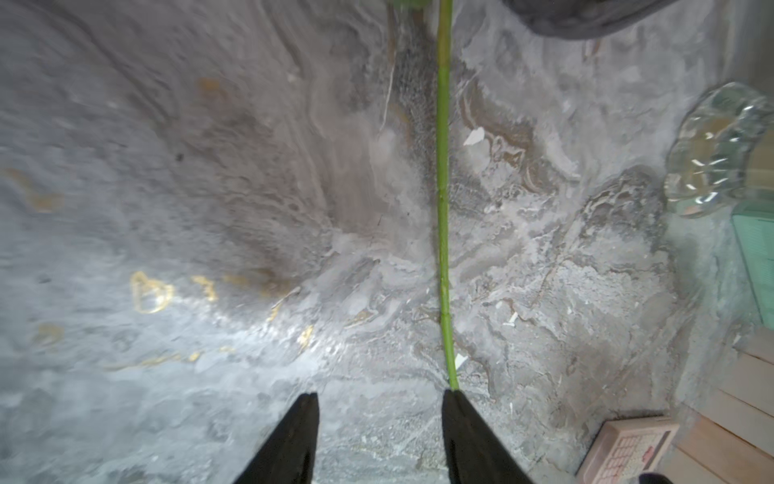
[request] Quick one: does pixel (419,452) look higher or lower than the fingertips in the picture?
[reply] Lower
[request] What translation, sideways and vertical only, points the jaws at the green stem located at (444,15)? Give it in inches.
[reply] Right: 1.1 inches / up: 4.7 inches
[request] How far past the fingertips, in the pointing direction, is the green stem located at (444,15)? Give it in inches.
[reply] 3.2 inches
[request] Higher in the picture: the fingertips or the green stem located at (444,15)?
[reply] The green stem located at (444,15)
